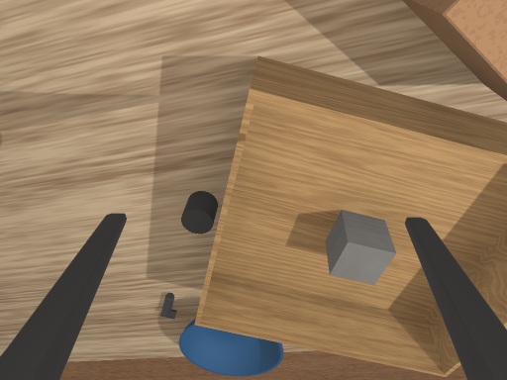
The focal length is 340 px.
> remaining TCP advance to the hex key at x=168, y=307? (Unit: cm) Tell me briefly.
11.8 cm along the approach axis.
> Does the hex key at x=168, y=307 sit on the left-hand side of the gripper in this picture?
yep
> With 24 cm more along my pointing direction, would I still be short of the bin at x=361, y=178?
nope
